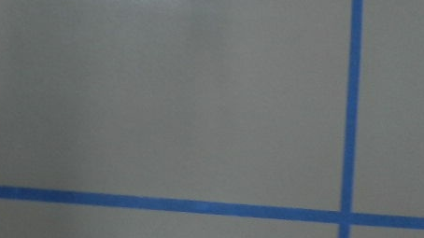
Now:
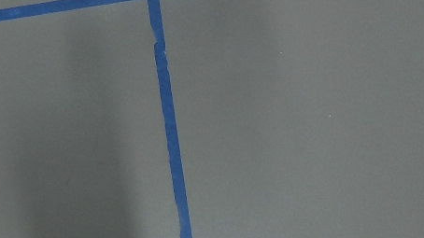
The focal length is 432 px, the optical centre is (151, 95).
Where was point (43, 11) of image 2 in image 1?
[231, 211]
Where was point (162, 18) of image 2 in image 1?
out of view
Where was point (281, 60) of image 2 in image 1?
out of view
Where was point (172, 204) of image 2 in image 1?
out of view
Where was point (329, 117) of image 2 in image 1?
out of view
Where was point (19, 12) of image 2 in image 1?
[205, 206]
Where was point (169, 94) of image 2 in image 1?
out of view
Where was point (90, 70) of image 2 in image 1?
out of view
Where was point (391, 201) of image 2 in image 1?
out of view
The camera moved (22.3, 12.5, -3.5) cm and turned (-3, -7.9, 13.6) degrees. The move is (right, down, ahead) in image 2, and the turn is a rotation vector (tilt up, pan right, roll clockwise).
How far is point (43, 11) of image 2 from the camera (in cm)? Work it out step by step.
In image 1: (231, 211)
Lens distortion: small
With the camera's turn undone = (231, 211) rotated by (3, 7.9, -13.6) degrees = (316, 162)
Shift in x = 316 - 43 = 273 px
Pixels from centre = 316 - 151 = 165 px
Depth = (focal length * move right - pixels from centre * move ahead) / shift = (432 * 22.3 - 165 * (-3.5)) / 273 = (9633.6 - (-577.5)) / 273 = 10211.1 / 273 = 37.4 cm
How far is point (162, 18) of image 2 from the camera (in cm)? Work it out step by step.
In image 1: out of view, so can't triangulate
Depth by eye: about 36.7 cm
